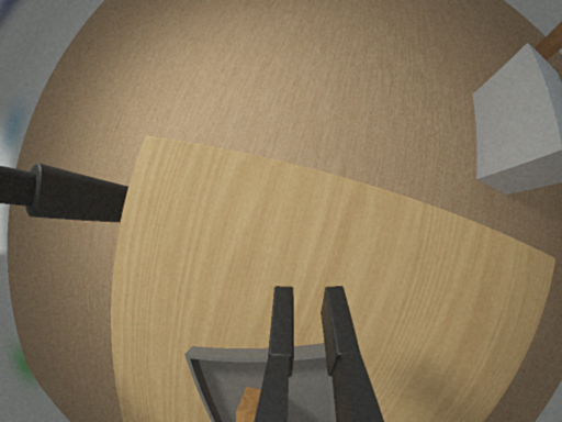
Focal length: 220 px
1. Camera-to-tray near x=235, y=378 range (inches)?
5.8
2. distance from camera to pixel x=238, y=364 (inches)?
5.9
3. closer one? pixel x=416, y=122 / the cube near x=248, y=406
cube near x=248, y=406
4. Pixel x=282, y=48 — depth (inches)?
43.4
